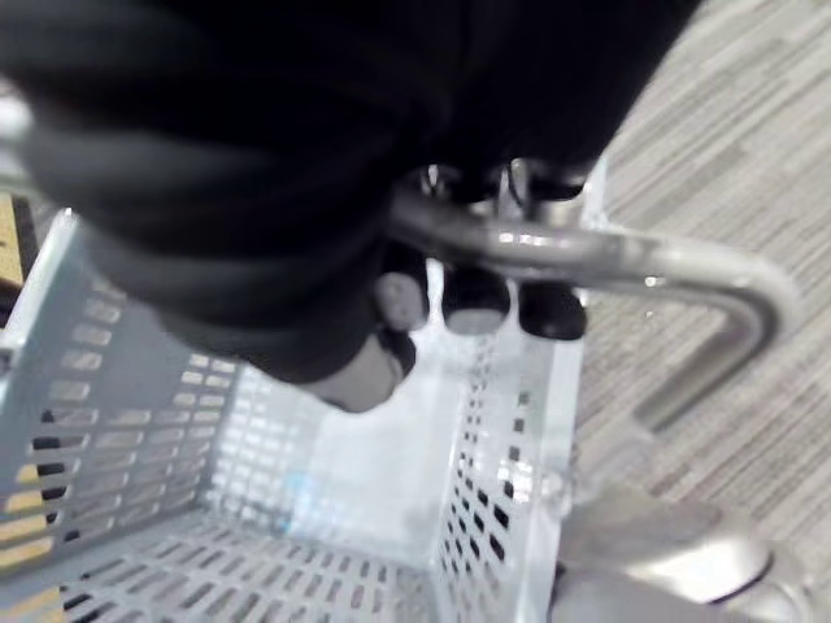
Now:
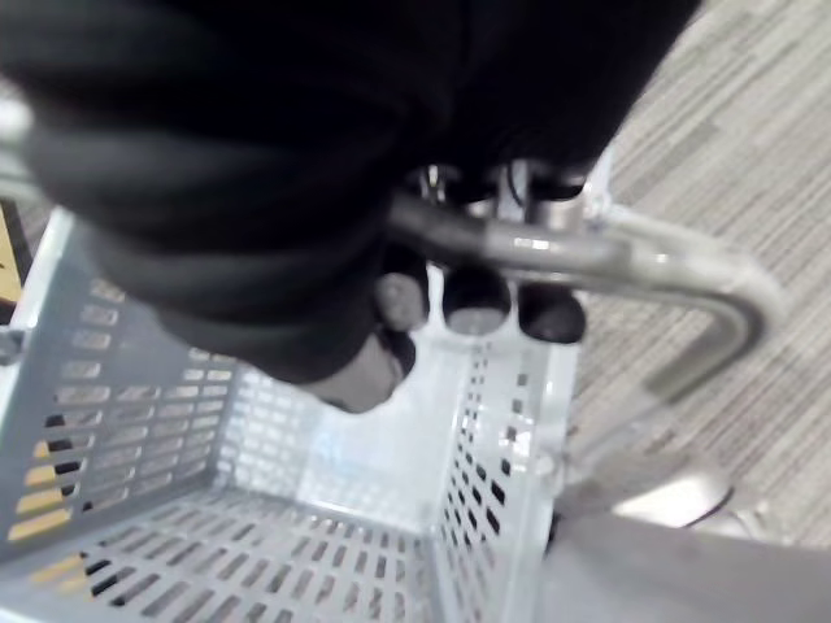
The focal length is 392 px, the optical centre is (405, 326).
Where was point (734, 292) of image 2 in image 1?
moved
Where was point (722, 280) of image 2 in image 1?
moved
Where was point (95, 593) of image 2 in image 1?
out of view
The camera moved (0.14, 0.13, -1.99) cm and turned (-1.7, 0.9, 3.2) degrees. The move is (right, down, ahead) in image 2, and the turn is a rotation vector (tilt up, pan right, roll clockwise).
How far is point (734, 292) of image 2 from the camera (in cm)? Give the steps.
In image 1: it moved, so can't triangulate
Estimated depth ≈ 8.5 cm
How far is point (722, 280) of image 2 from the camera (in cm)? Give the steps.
In image 1: it moved, so can't triangulate
Estimated depth ≈ 8.4 cm
